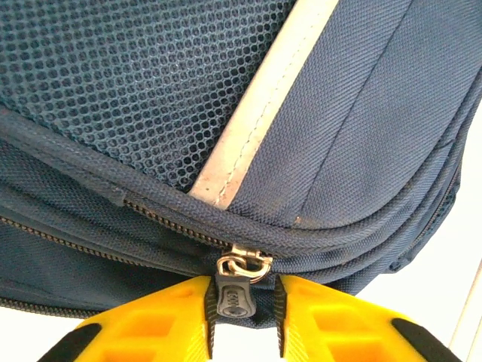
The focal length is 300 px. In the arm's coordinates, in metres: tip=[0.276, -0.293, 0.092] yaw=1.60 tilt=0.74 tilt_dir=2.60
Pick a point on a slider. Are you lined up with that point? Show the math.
Slider: pixel (242, 262)
Going straight down, the gripper lands at: (246, 289)
Offset right in the picture ≈ -0.005 m
Offset up in the picture ≈ 0.009 m
Picture right, in the arm's axes = (cos(yaw), sin(yaw)) = (cos(1.60), sin(1.60)) = (-0.029, 1.000)
Picture up, in the arm's axes = (-sin(yaw), cos(yaw)) = (-1.000, -0.029)
Move = offset right · picture right + offset up · picture up = -0.005 · (-0.029, 1.000) + 0.009 · (-1.000, -0.029) = (-0.009, -0.005) m
Target = tip + move = (0.276, -0.293) + (-0.009, -0.005) = (0.267, -0.298) m
Distance to move = √((-0.009)² + (-0.005)²) = 0.010 m
Lined up (within 0.02 m)? 0.010 < 0.02, so yes
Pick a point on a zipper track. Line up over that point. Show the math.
Zipper track: pixel (162, 219)
Going straight down, the gripper lands at: (246, 289)
Offset right in the picture ≈ -0.028 m
Offset up in the picture ≈ 0.022 m
Picture right, in the arm's axes = (cos(yaw), sin(yaw)) = (cos(1.60), sin(1.60)) = (-0.029, 1.000)
Picture up, in the arm's axes = (-sin(yaw), cos(yaw)) = (-1.000, -0.029)
Move = offset right · picture right + offset up · picture up = -0.028 · (-0.029, 1.000) + 0.022 · (-1.000, -0.029) = (-0.021, -0.029) m
Target = tip + move = (0.276, -0.293) + (-0.021, -0.029) = (0.255, -0.322) m
Distance to move = √((-0.021)² + (-0.029)²) = 0.036 m
Already lined up (within 0.02 m)? 0.036 ≥ 0.02, so no
